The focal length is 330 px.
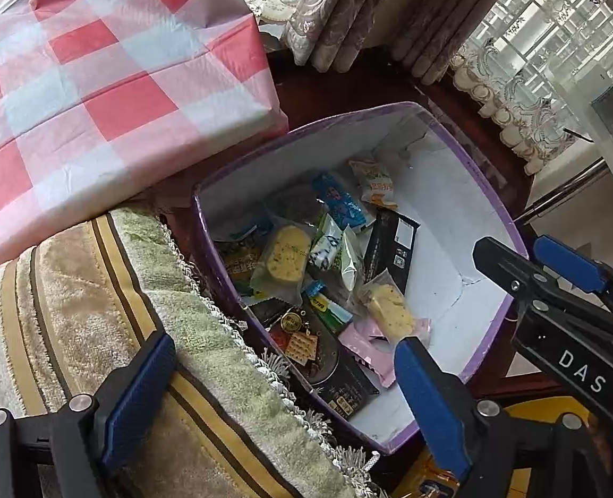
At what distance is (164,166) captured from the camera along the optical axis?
0.187m

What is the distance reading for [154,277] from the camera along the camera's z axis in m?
0.137

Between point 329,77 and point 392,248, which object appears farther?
point 329,77

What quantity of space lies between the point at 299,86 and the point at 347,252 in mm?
1111

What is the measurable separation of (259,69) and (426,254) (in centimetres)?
31.4

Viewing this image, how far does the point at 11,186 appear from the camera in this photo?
138 millimetres

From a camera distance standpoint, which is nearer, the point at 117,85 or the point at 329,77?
the point at 117,85

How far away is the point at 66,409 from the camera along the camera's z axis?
58 millimetres

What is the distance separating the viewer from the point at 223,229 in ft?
0.969

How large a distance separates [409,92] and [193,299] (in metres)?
1.783

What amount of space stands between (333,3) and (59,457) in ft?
3.823

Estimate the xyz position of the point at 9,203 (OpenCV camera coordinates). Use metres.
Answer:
(-0.177, -0.028, 0.135)

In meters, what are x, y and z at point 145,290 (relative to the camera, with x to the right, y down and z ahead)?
(-0.068, 0.018, 0.126)

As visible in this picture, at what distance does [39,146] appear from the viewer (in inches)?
6.05

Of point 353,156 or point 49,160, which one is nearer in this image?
point 49,160

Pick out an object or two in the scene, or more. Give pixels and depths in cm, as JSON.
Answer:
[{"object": "cushion", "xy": [76, 307], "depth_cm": 9.9}]

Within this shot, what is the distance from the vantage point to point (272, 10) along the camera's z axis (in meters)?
1.015

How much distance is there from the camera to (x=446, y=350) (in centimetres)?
32.7
